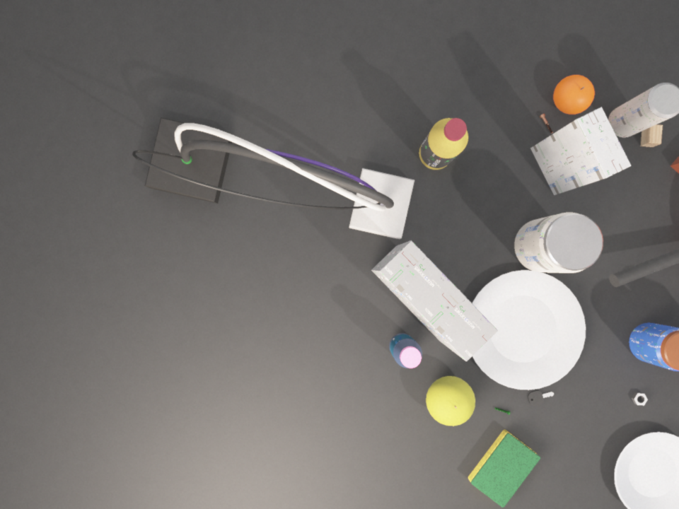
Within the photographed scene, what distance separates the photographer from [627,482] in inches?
37.43

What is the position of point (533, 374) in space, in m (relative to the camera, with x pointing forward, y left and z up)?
(0.951, -0.325, -0.200)

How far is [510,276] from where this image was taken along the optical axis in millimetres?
950

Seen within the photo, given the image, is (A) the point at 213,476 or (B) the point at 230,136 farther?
(A) the point at 213,476

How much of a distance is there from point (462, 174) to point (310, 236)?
281mm

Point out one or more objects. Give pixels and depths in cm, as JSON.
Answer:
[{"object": "bottle", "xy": [405, 350], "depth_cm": 84.2}, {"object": "jar", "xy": [559, 243], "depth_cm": 82.1}]

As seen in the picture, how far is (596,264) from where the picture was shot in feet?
3.170

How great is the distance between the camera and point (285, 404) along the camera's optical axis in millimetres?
964

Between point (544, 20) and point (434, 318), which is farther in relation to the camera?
point (544, 20)

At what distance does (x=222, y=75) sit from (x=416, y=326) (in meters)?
0.542

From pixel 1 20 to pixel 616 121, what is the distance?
105.5cm

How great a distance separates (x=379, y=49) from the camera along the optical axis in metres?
0.975

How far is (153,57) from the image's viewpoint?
97.7 cm

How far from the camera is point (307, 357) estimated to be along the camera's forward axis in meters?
0.965

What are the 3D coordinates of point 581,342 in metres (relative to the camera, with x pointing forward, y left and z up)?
(0.946, -0.402, -0.146)

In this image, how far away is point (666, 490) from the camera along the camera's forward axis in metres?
0.954

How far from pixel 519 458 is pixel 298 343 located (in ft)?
1.348
